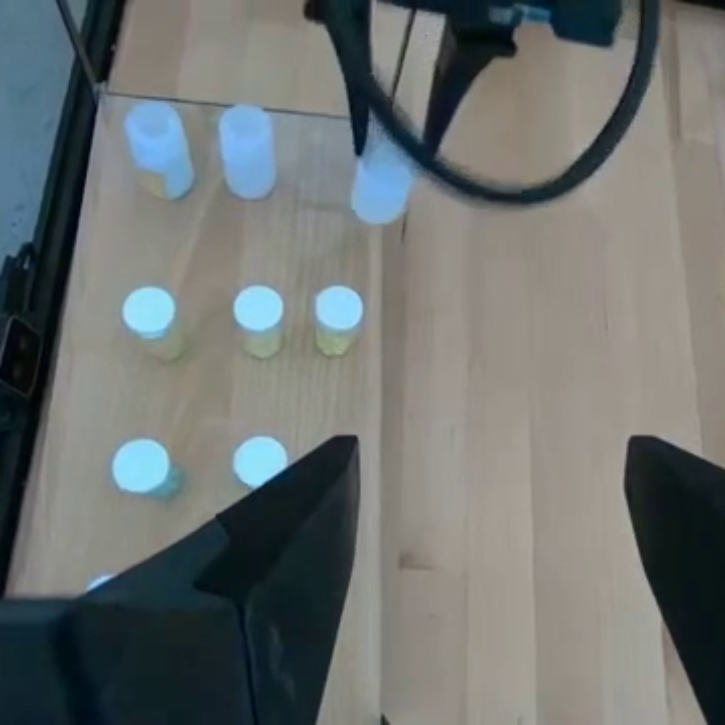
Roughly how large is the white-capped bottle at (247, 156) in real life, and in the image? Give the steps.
Real span ≈ 6.1 cm
Endpoints: (243, 105), (251, 197)
Span in pixels = √((251 - 243)² + (197 - 105)²) = 92 px
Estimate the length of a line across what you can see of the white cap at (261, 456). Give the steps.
Real span ≈ 2.6 cm
Endpoints: (238, 475), (280, 443)
Span in pixels = √((280 - 238)² + (475 - 443)²) = 53 px
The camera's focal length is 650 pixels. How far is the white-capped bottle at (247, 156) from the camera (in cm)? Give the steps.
Depth = focal length × real span / span in pixels = 650 × 6.1 / 92 = 43.1 cm
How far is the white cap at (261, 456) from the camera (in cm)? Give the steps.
Depth = focal length × real span / span in pixels = 650 × 2.6 / 53 = 31.9 cm
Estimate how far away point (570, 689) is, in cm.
43.2
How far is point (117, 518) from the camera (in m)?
0.369
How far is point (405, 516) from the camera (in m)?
0.446
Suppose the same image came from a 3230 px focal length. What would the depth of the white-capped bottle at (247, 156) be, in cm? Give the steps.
Depth = focal length × real span / span in pixels = 3230 × 6.1 / 92 = 214.2 cm
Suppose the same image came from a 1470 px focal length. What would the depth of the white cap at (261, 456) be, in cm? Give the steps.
Depth = focal length × real span / span in pixels = 1470 × 2.6 / 53 = 72.1 cm
